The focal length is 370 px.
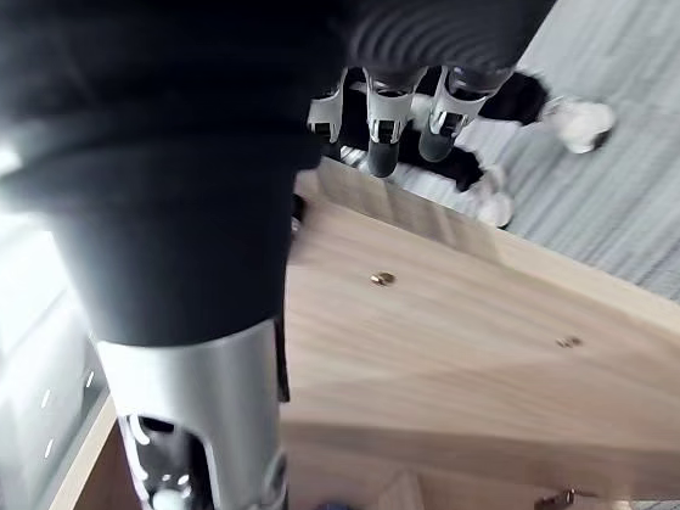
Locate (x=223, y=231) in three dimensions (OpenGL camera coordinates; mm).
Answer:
(-19, 4, -60)

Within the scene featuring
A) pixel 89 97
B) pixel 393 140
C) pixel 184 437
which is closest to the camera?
pixel 89 97

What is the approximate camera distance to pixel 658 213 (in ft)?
2.469

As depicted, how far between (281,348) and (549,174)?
1187 millimetres

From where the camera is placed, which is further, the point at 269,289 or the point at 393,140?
the point at 393,140

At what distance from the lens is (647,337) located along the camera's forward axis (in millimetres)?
178

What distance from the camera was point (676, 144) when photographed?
758mm

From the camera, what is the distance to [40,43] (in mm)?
45

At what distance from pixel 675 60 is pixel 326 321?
1.077 m

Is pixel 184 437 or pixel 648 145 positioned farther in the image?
pixel 648 145

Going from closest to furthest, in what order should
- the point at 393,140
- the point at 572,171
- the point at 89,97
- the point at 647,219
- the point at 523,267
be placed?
the point at 89,97, the point at 523,267, the point at 393,140, the point at 647,219, the point at 572,171

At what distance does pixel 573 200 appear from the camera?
0.963m

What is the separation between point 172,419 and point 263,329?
0.024m

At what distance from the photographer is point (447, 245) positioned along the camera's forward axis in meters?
0.142

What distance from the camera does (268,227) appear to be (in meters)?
0.066

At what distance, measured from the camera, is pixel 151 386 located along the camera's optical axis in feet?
0.215

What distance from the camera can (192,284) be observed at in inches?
2.39

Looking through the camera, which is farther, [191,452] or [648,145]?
[648,145]

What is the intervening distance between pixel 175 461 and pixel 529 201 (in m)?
1.226

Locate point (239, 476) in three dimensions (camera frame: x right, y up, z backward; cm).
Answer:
(-2.0, -4.4, -7.1)

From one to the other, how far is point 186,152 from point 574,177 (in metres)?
1.139

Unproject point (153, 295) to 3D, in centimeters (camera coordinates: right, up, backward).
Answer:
(-3.1, -0.7, -6.0)
